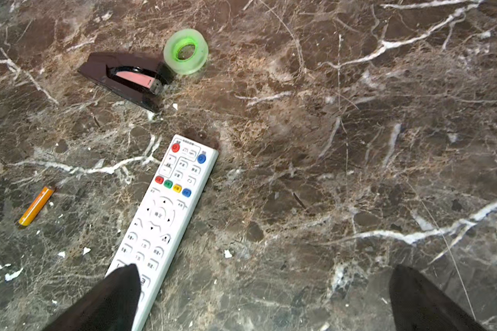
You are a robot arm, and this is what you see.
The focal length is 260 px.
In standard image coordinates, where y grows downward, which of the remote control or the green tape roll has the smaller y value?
the green tape roll

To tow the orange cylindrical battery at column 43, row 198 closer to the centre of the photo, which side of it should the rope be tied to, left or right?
right

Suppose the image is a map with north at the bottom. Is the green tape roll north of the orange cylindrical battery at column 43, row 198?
no

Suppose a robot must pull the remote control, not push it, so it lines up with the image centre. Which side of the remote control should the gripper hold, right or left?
right

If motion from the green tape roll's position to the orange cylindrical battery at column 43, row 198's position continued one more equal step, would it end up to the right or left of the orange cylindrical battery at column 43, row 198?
left

